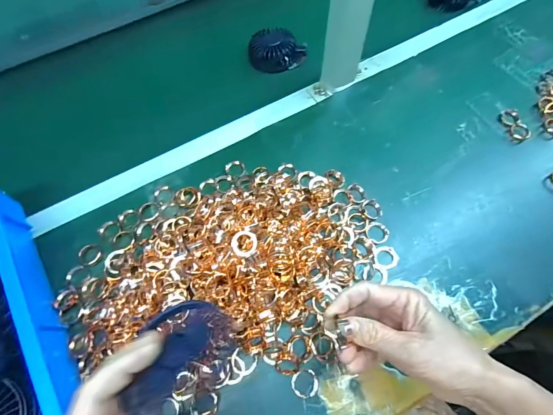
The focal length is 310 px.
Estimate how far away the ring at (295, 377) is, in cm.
34.4
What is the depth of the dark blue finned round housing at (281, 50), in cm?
56.0
